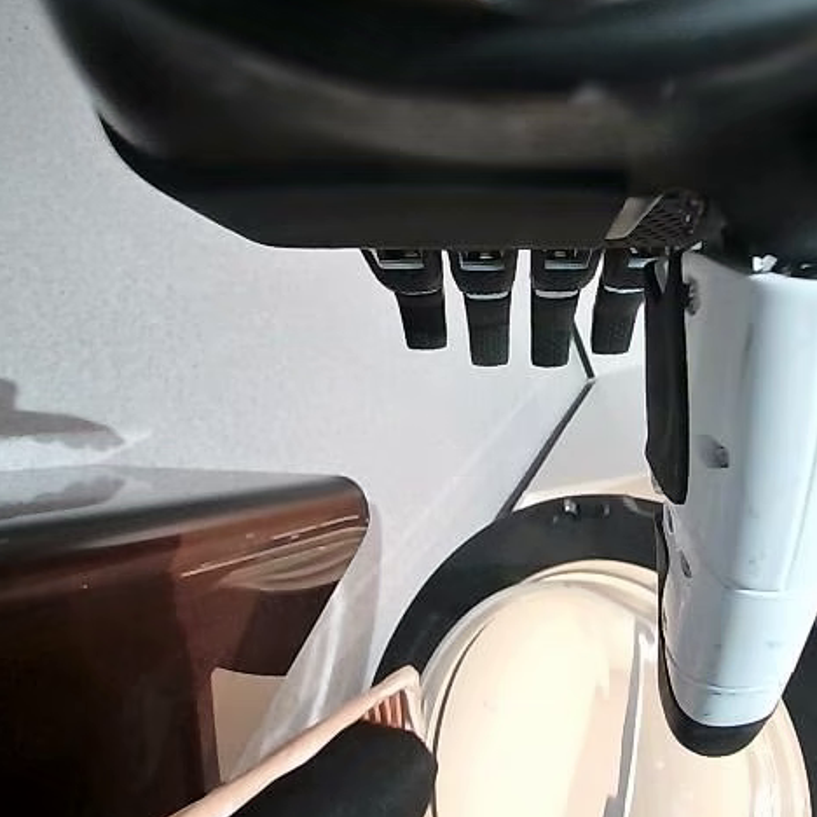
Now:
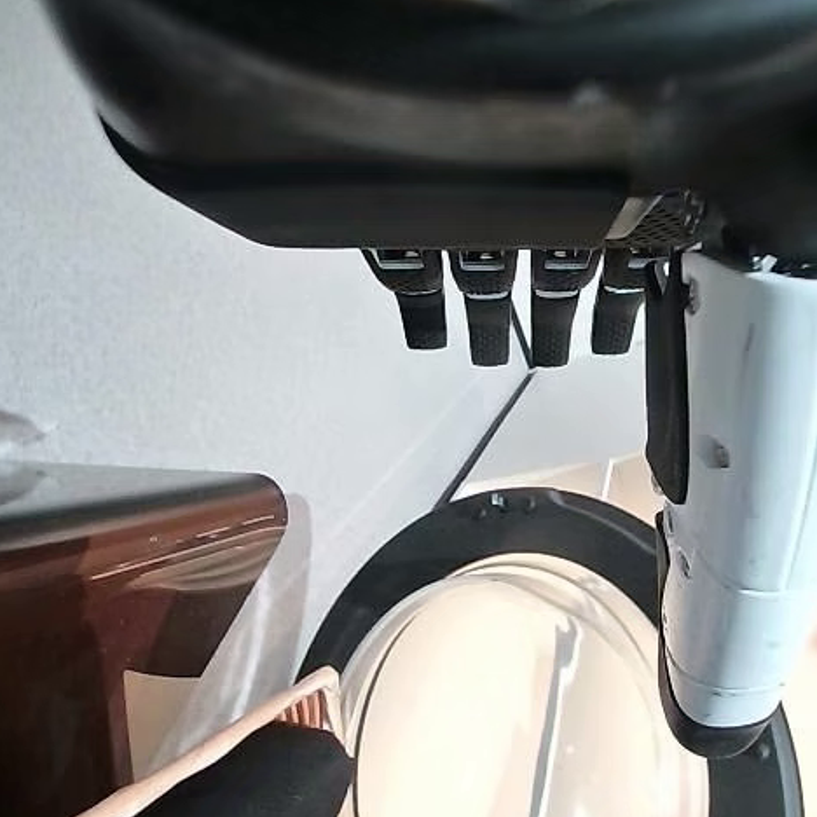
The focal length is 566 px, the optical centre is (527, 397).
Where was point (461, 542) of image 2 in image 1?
[534, 548]
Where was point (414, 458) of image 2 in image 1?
[480, 466]
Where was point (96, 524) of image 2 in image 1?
[193, 521]
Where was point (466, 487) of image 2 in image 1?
[532, 495]
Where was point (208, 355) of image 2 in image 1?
[287, 366]
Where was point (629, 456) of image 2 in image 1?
hidden
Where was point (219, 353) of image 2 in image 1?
[296, 364]
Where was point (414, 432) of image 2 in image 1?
[479, 440]
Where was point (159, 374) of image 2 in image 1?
[243, 384]
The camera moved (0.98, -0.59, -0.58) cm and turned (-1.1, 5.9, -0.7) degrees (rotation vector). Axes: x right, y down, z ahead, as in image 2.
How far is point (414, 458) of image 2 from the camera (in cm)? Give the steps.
In image 1: (480, 466)
Lens distortion: small
Corrected for the turn = (480, 466) rotated by (1.1, -5.9, 0.7) degrees = (420, 455)
Parallax in x = 420 - 414 = 6 px, too small to triangulate
Depth ≈ 98.2 cm
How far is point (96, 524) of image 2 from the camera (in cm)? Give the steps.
In image 1: (193, 521)
Lens distortion: small
Corrected for the turn = (193, 521) rotated by (1.1, -5.9, 0.7) degrees = (109, 513)
Parallax in x = 109 - 96 = 13 px
Pixels from centre = 109 - 527 = -418 px
Depth = (focal length × move right - pixels from centre × move ahead) / parallax = (566 × 0.98 - (-418) × (-0.58)) / 13 = (554.68 - 242.44) / 13 = 312.24 / 13 = 24.0 cm
